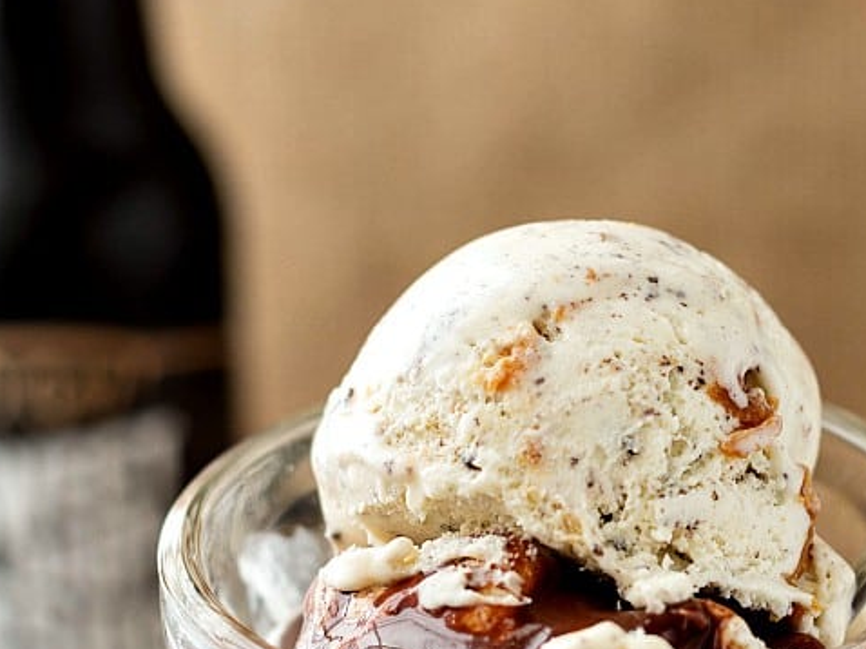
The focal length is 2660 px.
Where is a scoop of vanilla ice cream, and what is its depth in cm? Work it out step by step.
Location: (593, 421)
Opposite edges: (357, 356), (810, 479)
Span in pixels = √((810 − 357)² + (479 − 356)²) = 469 px
True span ≈ 5.6 cm
Depth = focal length × true span ÷ span in pixels = 2660 × 5.6 ÷ 469 = 31.8 cm
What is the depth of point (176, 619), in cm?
31.1
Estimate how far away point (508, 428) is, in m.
0.314
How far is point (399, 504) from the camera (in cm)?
32.1
